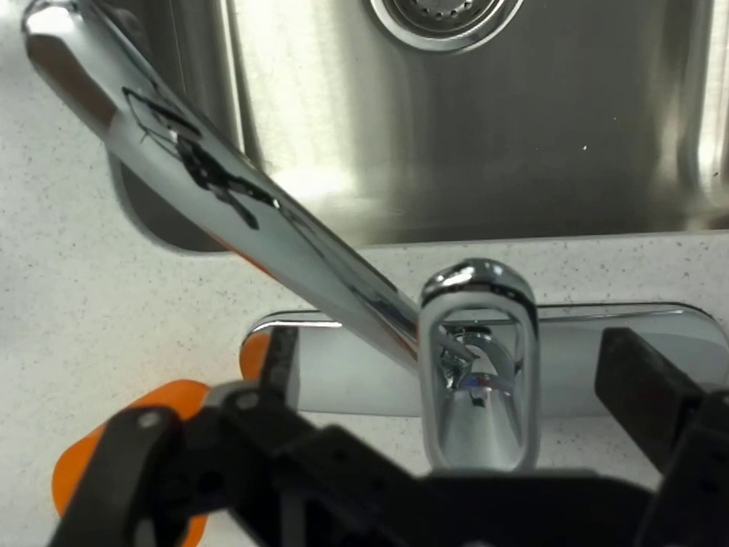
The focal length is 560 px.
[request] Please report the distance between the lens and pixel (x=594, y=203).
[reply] Somewhere near 417 millimetres.
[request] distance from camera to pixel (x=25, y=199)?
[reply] Maybe 308 millimetres.
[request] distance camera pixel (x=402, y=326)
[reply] I'd estimate 227 millimetres.
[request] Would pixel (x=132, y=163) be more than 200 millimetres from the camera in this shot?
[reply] No.
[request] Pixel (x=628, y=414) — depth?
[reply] 145 millimetres, roughly.
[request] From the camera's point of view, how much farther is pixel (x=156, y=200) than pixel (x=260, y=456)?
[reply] Pixel (x=156, y=200) sits 233 millimetres further back.
